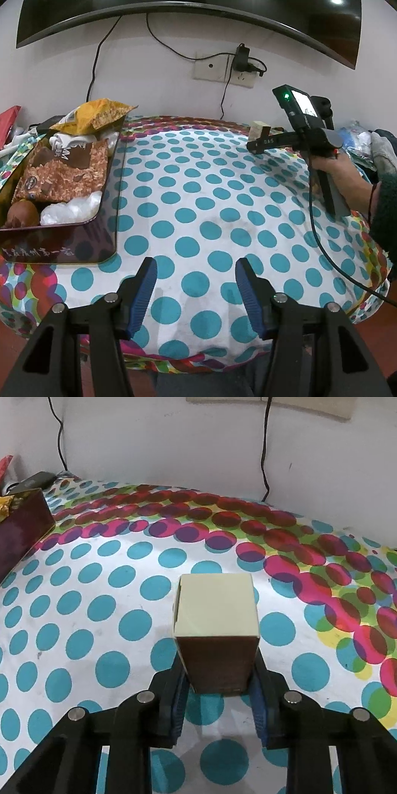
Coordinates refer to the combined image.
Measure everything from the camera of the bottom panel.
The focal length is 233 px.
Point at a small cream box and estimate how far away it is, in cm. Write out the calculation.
Position in the image: (217, 628)
Opposite edges: (173, 634), (260, 634)
Size in the image = 260 - 173 = 87 px
True size ~ 2.7 cm
Distance = focal length * true size / size in the image = 233 * 2.7 / 87 = 7.2 cm
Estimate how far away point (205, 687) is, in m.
0.111
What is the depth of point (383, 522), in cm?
19.5
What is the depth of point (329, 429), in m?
0.158
